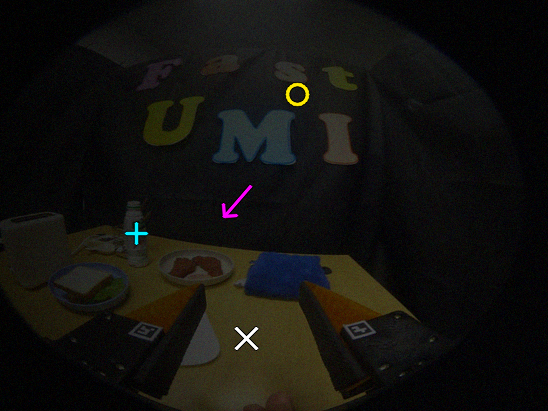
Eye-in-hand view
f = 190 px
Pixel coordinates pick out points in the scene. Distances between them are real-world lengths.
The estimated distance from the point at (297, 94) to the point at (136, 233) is 897 mm.
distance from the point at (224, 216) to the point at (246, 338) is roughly 578 mm
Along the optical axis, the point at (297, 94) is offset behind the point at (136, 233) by 335 mm.
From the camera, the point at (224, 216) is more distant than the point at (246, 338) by 517 mm.
